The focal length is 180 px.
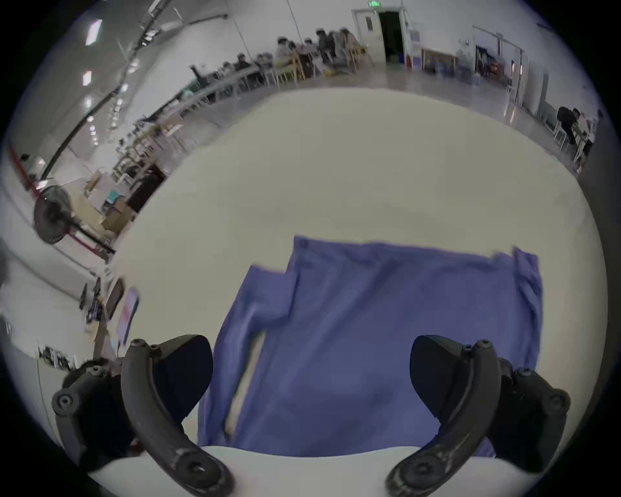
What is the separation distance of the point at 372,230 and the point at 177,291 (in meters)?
0.382

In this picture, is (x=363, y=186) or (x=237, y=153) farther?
(x=237, y=153)

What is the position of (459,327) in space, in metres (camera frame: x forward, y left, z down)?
(0.174, -0.194, 0.103)

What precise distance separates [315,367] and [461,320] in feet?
0.661

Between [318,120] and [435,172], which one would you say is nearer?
[435,172]

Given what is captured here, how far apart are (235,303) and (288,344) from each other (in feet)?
0.342

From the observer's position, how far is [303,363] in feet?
0.666

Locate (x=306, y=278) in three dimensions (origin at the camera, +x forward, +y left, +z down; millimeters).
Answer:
(257, 5, 42)

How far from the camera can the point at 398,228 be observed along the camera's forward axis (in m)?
0.262

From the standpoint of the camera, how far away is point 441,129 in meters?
0.375

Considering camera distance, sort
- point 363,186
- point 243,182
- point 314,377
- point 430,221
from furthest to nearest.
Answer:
point 243,182, point 363,186, point 430,221, point 314,377

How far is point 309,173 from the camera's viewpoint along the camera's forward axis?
0.368 m

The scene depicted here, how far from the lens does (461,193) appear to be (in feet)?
0.865

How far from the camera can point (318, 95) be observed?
677 millimetres

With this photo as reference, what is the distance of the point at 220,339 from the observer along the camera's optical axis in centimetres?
23.6

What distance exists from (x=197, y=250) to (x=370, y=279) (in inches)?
13.14

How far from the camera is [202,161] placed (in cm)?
55.6

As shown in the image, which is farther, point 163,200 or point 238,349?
point 163,200

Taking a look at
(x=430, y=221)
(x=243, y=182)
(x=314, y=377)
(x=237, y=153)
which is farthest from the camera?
(x=237, y=153)

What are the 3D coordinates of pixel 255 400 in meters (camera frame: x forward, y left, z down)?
(0.185, 0.075, 0.205)

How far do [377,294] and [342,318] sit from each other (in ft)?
0.180

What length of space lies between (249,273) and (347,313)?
6.37 inches

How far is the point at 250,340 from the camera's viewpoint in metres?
0.231
